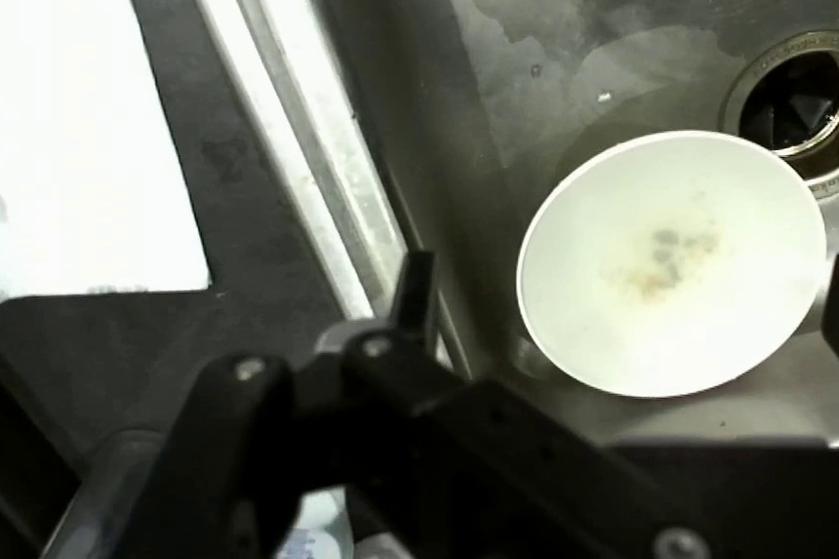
Determine the physical width of the white bowl. (Unit: cm)
Around 17.7 centimeters.
What's the straight distance from the paper near <37, 206> over to the white bowl near <670, 264>? (Unit: cm)
Around 34.3 centimeters.
Range to the drain near <813, 103>? (Unit: cm)
Around 49.1 centimeters.
